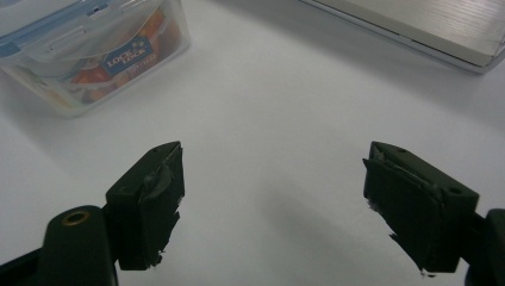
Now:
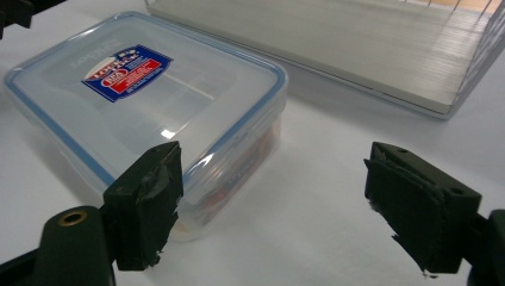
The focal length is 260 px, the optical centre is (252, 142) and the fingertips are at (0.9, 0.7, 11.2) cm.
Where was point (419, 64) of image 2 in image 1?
[457, 6]
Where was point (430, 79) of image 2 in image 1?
[470, 24]
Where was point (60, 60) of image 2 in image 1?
out of view
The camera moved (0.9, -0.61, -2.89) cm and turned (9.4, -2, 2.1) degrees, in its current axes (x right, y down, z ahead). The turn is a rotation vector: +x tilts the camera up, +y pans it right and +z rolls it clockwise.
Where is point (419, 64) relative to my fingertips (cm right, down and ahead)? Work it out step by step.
Same point in image 1: (457, 6)
Lens distortion: small
Corrected for the turn = (457, 6) rotated by (-9.4, 2, -2.1) degrees = (453, 47)
Shift in x = 453 - 419 = 34 px
Pixels from centre = 453 - 252 = 201 px
Depth = (focal length · move right - pixels from centre · move ahead) / shift = (260 · 0.9 - 201 · (-2.89)) / 34 = (234 - (-580.89)) / 34 = 814.89 / 34 = 24.0 cm
Right of the camera ≈ 15.7 cm
Down from the camera ≈ -7.3 cm
Offset = (right, down, depth) - fingertips = (15.7, -7.3, 24.0) - (0.9, 0.7, 11.2) = (14.8, -8.0, 12.8) cm
Between the fingers? no
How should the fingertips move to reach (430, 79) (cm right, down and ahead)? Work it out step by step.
Same point in image 1: (470, 24)
Lens distortion: small
Corrected for the turn = (470, 24) rotated by (-9.4, 2, -2.1) degrees = (468, 62)
Shift in x = 468 - 430 = 38 px
Pixels from centre = 468 - 252 = 216 px
Depth = (focal length · move right - pixels from centre · move ahead) / shift = (260 · 0.9 - 216 · (-2.89)) / 38 = (234 - (-624.24)) / 38 = 858.24 / 38 = 22.6 cm
Right of the camera ≈ 15.7 cm
Down from the camera ≈ -5.6 cm
Offset = (right, down, depth) - fingertips = (15.7, -5.6, 22.6) - (0.9, 0.7, 11.2) = (14.8, -6.3, 11.4) cm
Between the fingers? no
